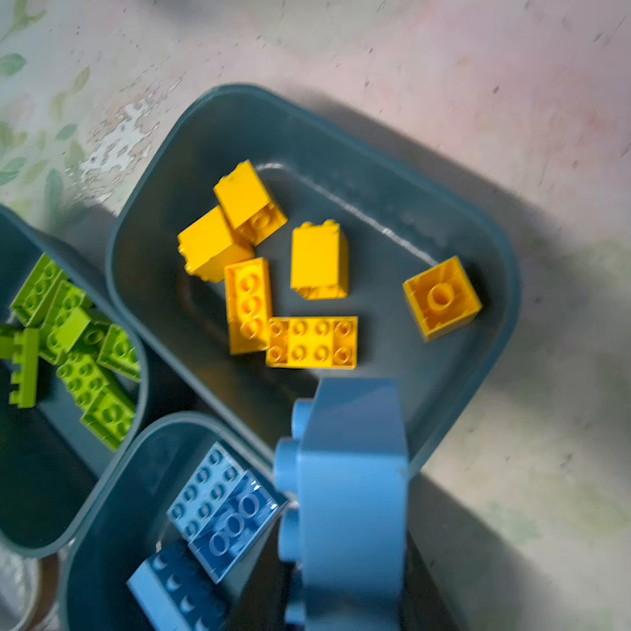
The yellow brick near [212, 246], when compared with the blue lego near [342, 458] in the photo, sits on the left.
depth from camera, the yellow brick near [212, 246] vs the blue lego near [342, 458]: farther
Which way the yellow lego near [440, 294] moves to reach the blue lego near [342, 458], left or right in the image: left.
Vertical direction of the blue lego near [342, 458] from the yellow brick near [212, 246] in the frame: down
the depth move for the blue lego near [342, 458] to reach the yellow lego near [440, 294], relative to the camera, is farther
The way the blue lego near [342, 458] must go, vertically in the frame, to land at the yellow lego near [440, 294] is up.
